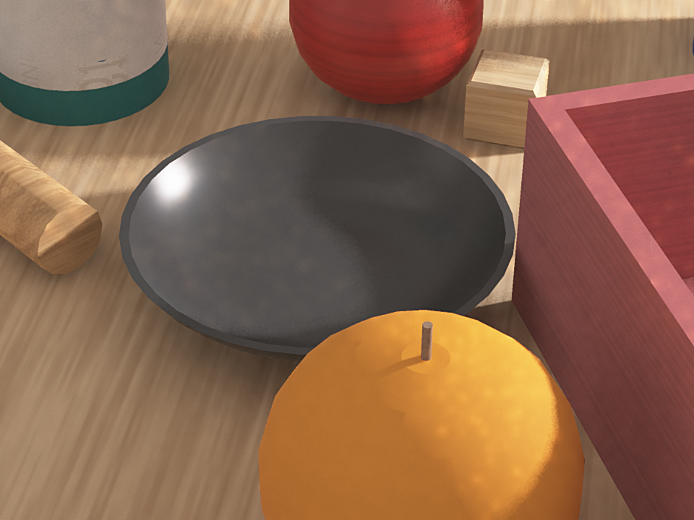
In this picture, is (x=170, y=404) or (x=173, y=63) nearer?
(x=170, y=404)

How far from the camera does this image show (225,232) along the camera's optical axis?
1.896 feet

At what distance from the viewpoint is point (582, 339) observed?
1.650 ft

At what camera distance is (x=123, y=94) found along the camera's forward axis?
63.3 cm

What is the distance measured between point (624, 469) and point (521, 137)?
168 millimetres

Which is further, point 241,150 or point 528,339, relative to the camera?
point 241,150

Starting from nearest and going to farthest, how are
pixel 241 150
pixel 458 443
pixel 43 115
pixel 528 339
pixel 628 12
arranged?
pixel 458 443, pixel 528 339, pixel 241 150, pixel 43 115, pixel 628 12

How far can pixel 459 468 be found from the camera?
0.408 m

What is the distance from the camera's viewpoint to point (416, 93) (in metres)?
0.627

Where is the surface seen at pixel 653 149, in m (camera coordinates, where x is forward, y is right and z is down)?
(0.528, 0.091, -0.033)

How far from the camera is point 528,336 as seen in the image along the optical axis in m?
0.546

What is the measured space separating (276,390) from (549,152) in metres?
0.106

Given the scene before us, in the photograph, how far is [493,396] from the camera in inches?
16.46

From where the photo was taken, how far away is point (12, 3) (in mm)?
608

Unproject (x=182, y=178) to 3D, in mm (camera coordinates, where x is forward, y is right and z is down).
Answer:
(579, -53, -26)

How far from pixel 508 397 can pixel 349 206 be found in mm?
181

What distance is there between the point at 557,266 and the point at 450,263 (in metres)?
0.056

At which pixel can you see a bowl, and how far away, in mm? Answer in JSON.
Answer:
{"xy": [313, 231], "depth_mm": 580}
